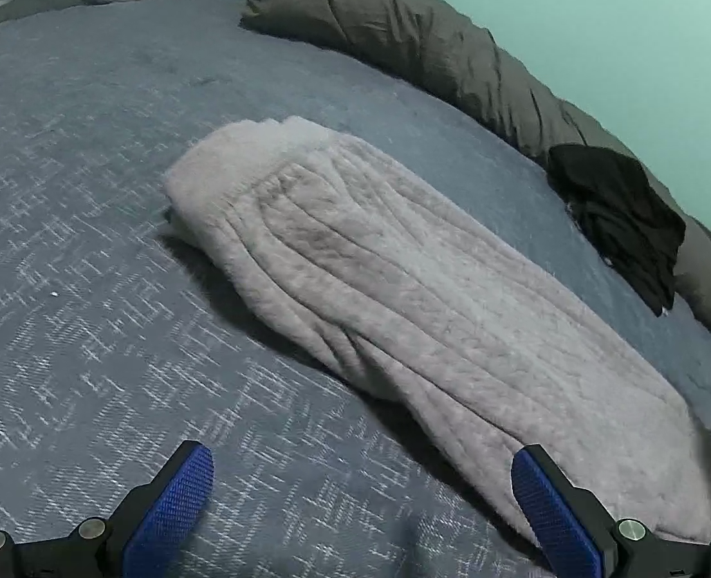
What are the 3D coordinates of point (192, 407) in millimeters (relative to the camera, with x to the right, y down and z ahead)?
(-64, 45, 138)

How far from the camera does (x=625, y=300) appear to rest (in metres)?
0.48

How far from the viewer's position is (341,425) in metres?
0.17

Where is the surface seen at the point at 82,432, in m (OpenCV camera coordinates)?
(-0.099, 0.049, 0.108)

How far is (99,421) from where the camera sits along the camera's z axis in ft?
0.38

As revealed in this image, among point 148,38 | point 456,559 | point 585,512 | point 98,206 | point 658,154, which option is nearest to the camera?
point 585,512

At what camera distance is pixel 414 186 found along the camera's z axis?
284 millimetres

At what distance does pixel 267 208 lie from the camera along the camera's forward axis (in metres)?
0.17

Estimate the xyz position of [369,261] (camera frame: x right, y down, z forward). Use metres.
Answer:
(0.006, -0.012, 0.172)

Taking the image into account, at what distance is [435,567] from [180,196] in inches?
7.83

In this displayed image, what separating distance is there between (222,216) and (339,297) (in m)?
0.06

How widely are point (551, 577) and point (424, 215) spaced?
254 mm

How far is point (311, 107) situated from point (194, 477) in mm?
400

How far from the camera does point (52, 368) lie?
0.12 m

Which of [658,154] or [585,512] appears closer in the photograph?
[585,512]

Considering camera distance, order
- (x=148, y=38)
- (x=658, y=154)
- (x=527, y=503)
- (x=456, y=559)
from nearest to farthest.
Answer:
(x=527, y=503)
(x=456, y=559)
(x=148, y=38)
(x=658, y=154)

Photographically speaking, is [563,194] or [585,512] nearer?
[585,512]

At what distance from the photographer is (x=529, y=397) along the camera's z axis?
0.17 m

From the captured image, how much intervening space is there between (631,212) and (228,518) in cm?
83.1

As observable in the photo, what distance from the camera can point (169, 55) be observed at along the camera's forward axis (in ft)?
1.20

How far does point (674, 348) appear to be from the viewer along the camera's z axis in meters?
0.48

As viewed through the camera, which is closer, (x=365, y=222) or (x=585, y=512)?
(x=585, y=512)

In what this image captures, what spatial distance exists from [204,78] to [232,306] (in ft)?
1.01
